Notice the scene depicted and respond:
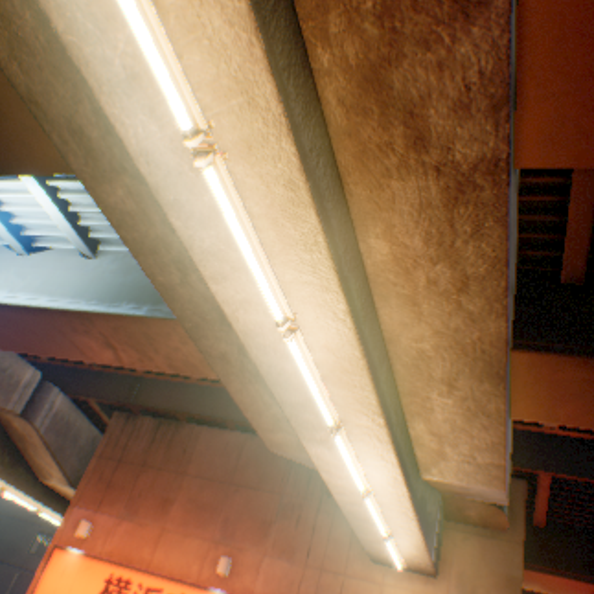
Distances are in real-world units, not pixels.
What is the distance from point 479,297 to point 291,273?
2.02 m

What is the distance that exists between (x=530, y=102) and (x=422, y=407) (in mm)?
4735

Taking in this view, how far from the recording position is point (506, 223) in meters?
5.17

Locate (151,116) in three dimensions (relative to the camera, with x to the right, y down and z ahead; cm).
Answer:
(-111, -138, 441)

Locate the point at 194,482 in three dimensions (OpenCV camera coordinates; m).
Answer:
(-2.89, 5.17, 16.77)

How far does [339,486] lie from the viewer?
10414 mm

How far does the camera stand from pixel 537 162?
5569 mm

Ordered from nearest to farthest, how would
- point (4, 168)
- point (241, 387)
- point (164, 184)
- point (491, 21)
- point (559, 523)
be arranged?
point (491, 21)
point (164, 184)
point (4, 168)
point (241, 387)
point (559, 523)

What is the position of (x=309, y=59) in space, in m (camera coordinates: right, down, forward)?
(0.10, -1.79, 4.35)

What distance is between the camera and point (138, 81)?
4.16 m

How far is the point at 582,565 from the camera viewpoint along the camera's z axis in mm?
16283

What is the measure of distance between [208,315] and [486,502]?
29.4 ft

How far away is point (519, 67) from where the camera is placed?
4837 mm

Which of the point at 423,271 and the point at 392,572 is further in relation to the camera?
the point at 392,572

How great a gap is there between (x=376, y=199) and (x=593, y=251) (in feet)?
15.1

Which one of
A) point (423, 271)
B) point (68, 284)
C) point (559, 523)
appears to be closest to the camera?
point (423, 271)

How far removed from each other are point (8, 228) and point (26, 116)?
549 centimetres

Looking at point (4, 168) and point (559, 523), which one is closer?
point (4, 168)

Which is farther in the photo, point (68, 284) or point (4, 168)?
point (68, 284)

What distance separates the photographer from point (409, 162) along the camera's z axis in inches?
193

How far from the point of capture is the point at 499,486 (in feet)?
33.1

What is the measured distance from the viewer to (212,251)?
5.64 meters

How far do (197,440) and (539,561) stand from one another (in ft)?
33.2
